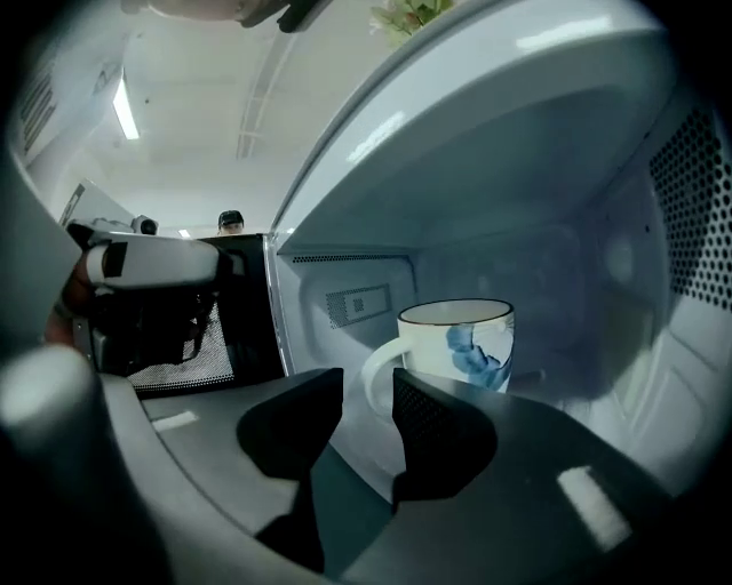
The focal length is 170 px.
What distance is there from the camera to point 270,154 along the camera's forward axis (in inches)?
94.35

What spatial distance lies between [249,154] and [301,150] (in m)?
0.912

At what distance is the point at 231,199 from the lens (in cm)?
236.0

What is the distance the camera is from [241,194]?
243.3cm

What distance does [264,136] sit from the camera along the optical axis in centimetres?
196.9

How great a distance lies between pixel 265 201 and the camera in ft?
8.903

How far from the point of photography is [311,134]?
225.8 cm

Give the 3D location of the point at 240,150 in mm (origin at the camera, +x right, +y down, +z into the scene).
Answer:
(-2070, -2211, 2006)

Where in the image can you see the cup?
[460,337]

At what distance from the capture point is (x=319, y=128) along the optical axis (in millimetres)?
2183

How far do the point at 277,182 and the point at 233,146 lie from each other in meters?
0.984

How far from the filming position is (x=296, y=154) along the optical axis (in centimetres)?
263.1

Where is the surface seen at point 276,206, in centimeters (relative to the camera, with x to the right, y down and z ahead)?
(-170.2, -147.8, 284.6)
